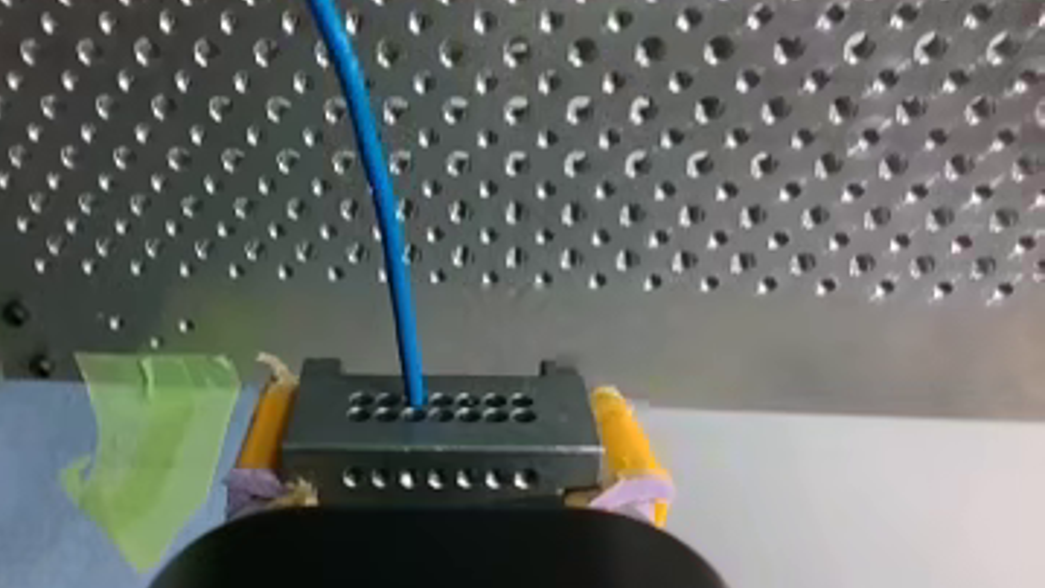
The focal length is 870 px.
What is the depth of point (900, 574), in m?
0.460
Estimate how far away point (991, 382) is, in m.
0.339
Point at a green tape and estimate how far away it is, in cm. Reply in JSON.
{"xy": [158, 397], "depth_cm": 39.9}
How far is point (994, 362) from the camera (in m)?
0.332
